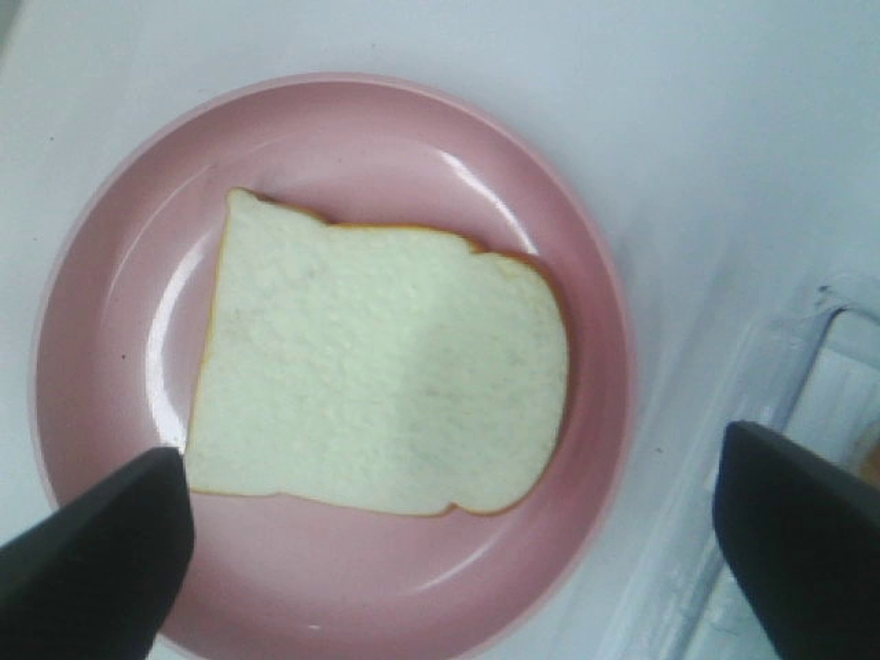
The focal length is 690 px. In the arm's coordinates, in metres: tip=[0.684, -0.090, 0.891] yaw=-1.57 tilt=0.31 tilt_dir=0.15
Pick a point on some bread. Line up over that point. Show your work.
Bread: at (387, 363)
Going straight down, the gripper lands at: (448, 373)
Gap right in the picture ≈ -0.022 m
Gap up in the picture ≈ 0.004 m
Picture right, in the arm's axes = (cos(yaw), sin(yaw)) = (cos(-1.57), sin(-1.57)) = (0.001, -1.000)
Picture up, in the arm's axes = (-sin(yaw), cos(yaw)) = (1.000, 0.001)
Move = gap right · picture right + gap up · picture up = -0.022 · (0.001, -1.000) + 0.004 · (1.000, 0.001) = (0.004, 0.022) m
Goal = tip + move = (0.684, -0.090) + (0.004, 0.022) = (0.688, -0.068) m
Length of the move = √(0.004² + 0.022²) = 0.022 m
Lined up before the move (within 0.02 m)? 0.022 ≥ 0.02, so no
